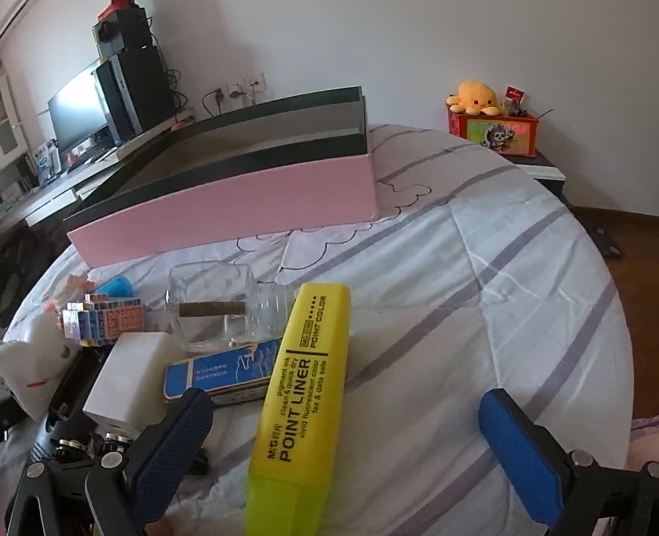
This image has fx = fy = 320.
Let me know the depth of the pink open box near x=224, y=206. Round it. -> 21 centimetres
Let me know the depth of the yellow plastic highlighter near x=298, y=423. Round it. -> 9 centimetres
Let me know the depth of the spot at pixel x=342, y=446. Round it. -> 10 centimetres
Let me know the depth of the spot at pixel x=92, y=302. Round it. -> 14 centimetres
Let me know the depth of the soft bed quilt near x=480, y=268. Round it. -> 15 centimetres
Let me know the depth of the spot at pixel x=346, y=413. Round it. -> 11 centimetres
